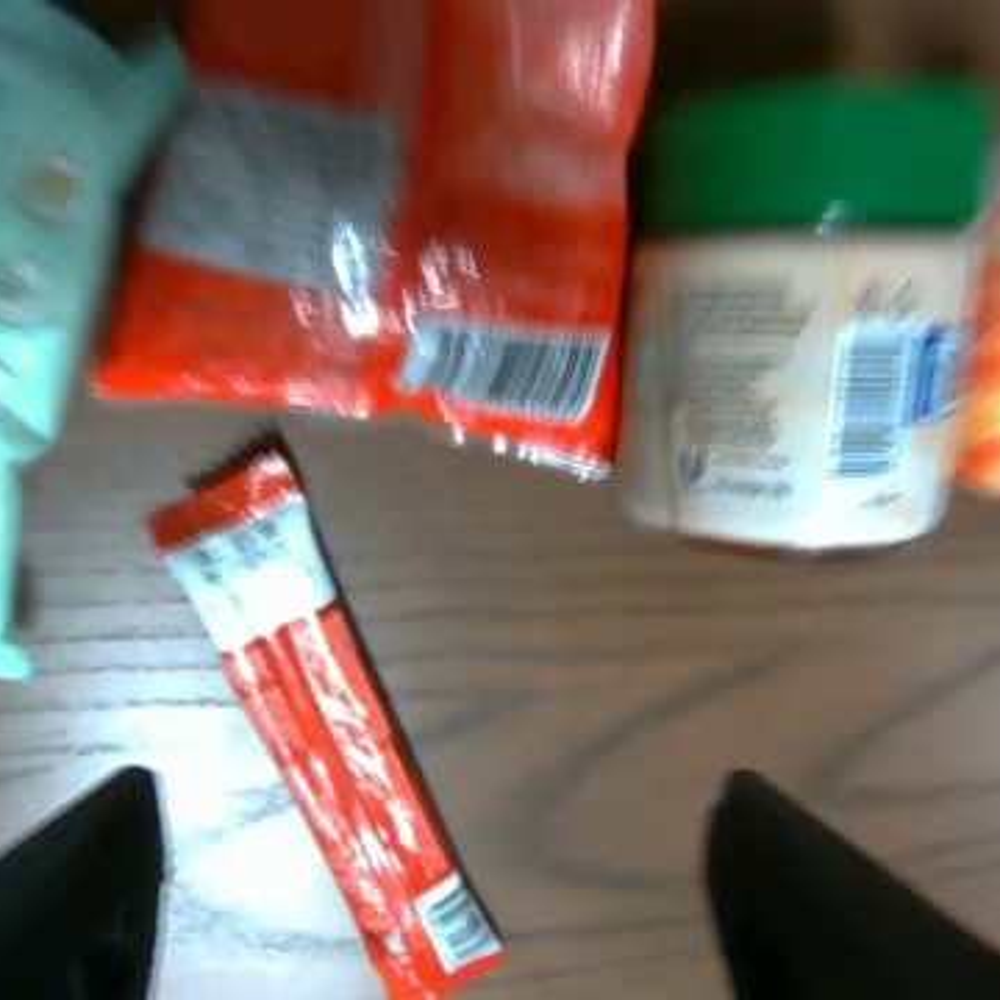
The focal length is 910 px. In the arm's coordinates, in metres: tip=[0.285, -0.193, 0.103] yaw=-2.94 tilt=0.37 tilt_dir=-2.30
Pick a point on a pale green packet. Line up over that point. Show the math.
Pale green packet: at (6, 115)
Going straight down, the gripper lands at: (275, 545)
Gap right in the image ≈ -0.043 m
Gap up in the image ≈ 0.082 m
Image right, in the arm's axes = (cos(yaw), sin(yaw)) = (cos(-2.94), sin(-2.94)) = (-0.980, -0.200)
Image up, in the arm's axes = (-sin(yaw), cos(yaw)) = (0.200, -0.980)
Move = gap right * image right + gap up * image up = -0.043 * (-0.980, -0.200) + 0.082 * (0.200, -0.980) = (0.059, -0.072) m
New position = tip + move = (0.285, -0.193) + (0.059, -0.072) = (0.344, -0.265) m
Distance to move = sqrt(0.059^2 + (-0.072)^2) = 0.093 m
Already lined up (within 0.02 m)? 0.093 >= 0.02, so no
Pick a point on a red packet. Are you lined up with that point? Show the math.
Red packet: at (240, 545)
Going straight down, the gripper lands at: (275, 545)
Gap right in the image ≈ -0.007 m
Gap up in the image ≈ 0.000 m
Image right, in the arm's axes = (cos(yaw), sin(yaw)) = (cos(-2.94), sin(-2.94)) = (-0.980, -0.200)
Image up, in the arm's axes = (-sin(yaw), cos(yaw)) = (0.200, -0.980)
Move = gap right * image right + gap up * image up = -0.007 * (-0.980, -0.200) + 0.000 * (0.200, -0.980) = (0.007, 0.001) m
New position = tip + move = (0.285, -0.193) + (0.007, 0.001) = (0.292, -0.192) m
Distance to move = sqrt(0.007^2 + 0.001^2) = 0.007 m
Lined up (within 0.02 m)? 0.007 < 0.02, so yes
